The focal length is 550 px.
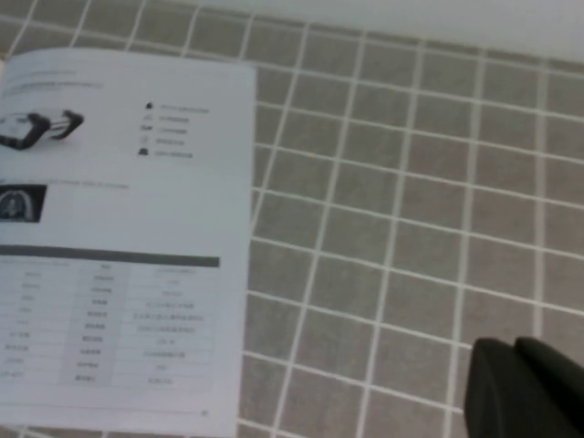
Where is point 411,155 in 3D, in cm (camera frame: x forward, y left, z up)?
(41.2, -9.1, 5.6)

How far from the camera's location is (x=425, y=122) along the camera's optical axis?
42.7 cm

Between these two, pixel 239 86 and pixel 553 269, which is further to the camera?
pixel 239 86

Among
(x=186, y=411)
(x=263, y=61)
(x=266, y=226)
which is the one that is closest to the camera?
(x=186, y=411)

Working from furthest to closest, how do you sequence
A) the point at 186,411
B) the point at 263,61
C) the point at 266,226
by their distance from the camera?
the point at 263,61 > the point at 266,226 > the point at 186,411

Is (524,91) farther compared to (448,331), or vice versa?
(524,91)

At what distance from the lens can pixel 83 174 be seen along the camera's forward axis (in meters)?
0.399

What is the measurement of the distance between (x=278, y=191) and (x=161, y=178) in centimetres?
8.5

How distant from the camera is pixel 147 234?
1.242 ft

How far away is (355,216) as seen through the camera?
389mm

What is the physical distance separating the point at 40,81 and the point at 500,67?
36.9cm

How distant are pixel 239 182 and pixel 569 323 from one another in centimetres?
23.8

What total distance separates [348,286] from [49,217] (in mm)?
208

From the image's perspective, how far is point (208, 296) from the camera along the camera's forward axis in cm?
36.0

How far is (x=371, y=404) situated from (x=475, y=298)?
9.7 cm

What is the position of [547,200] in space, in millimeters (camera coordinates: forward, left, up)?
(394, -181, 22)

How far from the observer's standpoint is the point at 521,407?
8.6 cm

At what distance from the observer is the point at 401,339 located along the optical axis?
1.144ft

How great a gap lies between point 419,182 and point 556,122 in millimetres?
121

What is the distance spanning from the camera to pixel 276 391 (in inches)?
13.21

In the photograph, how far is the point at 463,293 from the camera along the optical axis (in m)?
0.362

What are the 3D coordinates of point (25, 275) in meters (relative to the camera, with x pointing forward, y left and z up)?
(0.362, 0.172, -0.029)

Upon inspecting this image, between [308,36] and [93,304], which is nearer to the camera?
[93,304]
